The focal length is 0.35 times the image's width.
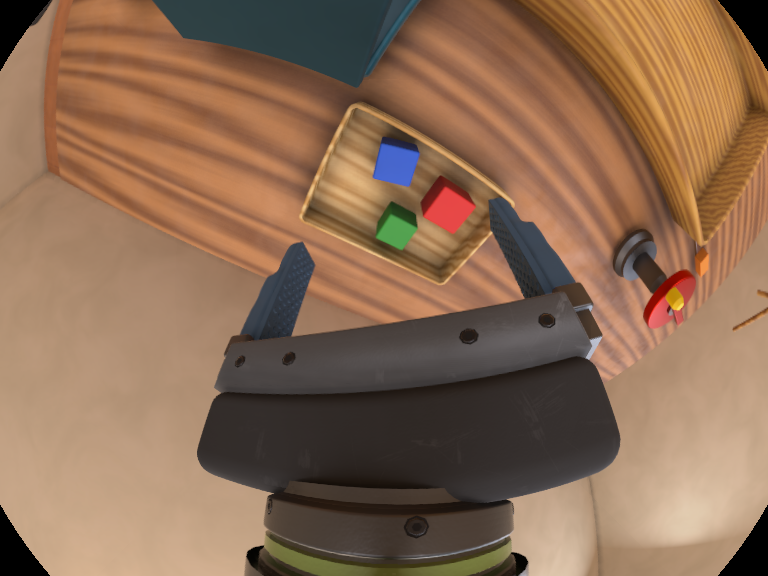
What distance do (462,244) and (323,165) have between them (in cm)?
17.5

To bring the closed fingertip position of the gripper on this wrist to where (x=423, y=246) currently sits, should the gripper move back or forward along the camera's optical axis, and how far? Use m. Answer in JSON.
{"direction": "forward", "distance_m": 0.155}

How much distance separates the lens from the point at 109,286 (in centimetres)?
76.9

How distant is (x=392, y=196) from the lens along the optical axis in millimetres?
265

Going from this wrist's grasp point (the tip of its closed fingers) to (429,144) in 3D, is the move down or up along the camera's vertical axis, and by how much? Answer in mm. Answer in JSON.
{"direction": "up", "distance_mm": 88}

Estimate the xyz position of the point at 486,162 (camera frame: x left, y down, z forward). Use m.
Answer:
(-0.104, -0.127, 0.235)

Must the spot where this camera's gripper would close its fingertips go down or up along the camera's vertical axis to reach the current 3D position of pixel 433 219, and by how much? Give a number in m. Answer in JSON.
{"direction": "up", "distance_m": 0.033}

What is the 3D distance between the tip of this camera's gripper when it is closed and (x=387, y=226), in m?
0.106

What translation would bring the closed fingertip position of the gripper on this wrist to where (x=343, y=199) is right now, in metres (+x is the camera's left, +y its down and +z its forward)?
(0.049, -0.062, 0.117)

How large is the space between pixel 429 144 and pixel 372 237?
0.416 feet

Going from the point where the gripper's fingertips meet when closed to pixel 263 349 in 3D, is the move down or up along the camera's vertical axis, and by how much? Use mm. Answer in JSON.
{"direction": "down", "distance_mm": 52}

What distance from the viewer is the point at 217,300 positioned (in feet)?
3.590

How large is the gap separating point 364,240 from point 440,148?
12.7 cm

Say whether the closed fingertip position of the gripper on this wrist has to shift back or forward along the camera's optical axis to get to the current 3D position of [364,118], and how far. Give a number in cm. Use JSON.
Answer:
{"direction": "forward", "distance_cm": 5.8}

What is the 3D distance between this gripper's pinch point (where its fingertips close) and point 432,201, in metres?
0.103

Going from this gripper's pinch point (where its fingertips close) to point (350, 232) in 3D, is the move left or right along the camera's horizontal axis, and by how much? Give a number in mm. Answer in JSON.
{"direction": "left", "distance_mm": 42}

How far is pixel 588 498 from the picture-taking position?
1.311m

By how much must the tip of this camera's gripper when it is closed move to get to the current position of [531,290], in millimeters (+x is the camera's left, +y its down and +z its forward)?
(-50, 33, -60)

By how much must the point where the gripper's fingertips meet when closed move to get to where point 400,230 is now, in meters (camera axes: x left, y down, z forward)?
(-0.010, -0.025, 0.105)

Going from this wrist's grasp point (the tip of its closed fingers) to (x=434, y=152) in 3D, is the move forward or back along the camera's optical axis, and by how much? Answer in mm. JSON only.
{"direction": "forward", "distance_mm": 78}
